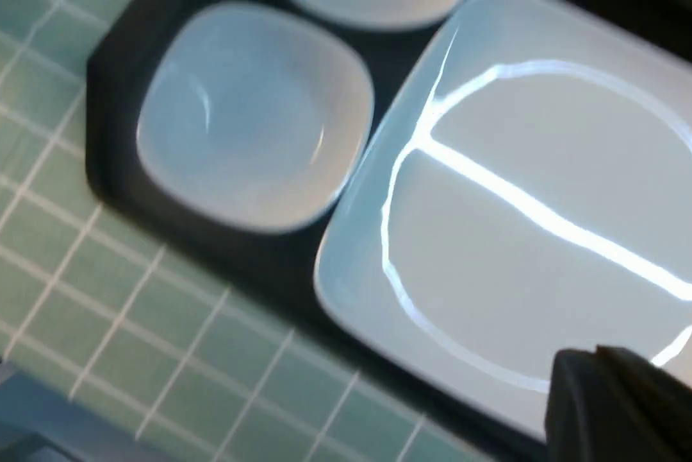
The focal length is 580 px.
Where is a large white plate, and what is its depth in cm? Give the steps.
Location: (557, 207)
Edge pixels: (472, 404), (652, 47)
Apparent size = sqrt((652 - 472)^2 + (404 - 47)^2) = 400 px
Real size ≈ 24.2 cm
Distance from the camera = focal length * real size / apparent size = 580 * 24.2 / 400 = 35.1 cm
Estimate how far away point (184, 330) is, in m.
0.357
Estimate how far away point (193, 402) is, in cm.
35.4
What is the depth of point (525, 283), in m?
0.349
